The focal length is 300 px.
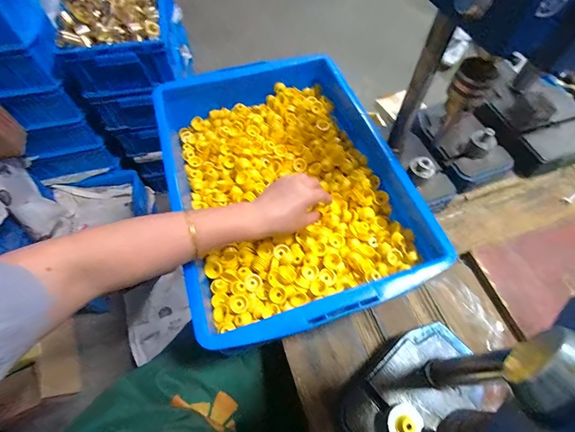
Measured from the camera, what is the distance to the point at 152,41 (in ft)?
2.54

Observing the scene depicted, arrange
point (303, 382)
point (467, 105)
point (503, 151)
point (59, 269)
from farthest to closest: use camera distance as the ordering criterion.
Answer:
1. point (503, 151)
2. point (303, 382)
3. point (467, 105)
4. point (59, 269)

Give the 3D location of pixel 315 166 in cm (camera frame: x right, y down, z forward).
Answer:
(5.3, -8.9, 54.9)

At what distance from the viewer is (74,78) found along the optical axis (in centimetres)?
78.4

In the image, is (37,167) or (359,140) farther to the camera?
(37,167)

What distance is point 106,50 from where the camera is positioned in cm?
75.3

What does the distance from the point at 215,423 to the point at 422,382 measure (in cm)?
29.2

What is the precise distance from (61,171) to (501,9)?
116.9cm

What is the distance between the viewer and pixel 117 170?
1034 millimetres

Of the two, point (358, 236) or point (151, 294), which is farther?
point (151, 294)

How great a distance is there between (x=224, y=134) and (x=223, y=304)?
12.91 inches

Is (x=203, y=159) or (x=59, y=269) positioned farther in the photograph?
(x=203, y=159)

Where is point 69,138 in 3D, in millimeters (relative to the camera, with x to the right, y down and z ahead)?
(-639, -227, 918)

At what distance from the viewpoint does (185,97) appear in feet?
1.89

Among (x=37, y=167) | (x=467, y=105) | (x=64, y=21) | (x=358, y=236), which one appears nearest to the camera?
(x=467, y=105)

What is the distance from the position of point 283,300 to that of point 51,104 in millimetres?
827

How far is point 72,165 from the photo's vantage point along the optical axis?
1.00 metres

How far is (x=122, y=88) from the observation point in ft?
2.79

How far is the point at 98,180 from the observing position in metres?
1.03

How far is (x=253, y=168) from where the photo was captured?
0.55 metres

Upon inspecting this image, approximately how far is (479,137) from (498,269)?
243 millimetres

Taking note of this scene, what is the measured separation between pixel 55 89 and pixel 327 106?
2.281 feet

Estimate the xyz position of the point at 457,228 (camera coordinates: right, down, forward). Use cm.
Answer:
(31.4, 2.3, 54.2)
